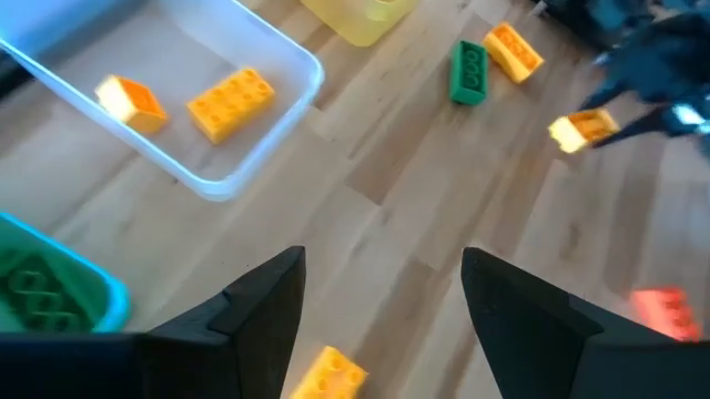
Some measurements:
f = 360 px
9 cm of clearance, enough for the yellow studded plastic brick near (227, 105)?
Yep

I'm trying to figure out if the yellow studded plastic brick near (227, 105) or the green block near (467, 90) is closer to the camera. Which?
The yellow studded plastic brick

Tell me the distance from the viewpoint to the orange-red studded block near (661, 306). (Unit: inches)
Approximately 13.8 in

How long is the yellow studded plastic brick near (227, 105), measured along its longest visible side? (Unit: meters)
Approximately 0.064 m

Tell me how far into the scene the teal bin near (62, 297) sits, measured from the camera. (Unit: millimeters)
Approximately 216 mm

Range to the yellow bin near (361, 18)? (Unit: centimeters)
Approximately 33.4 cm

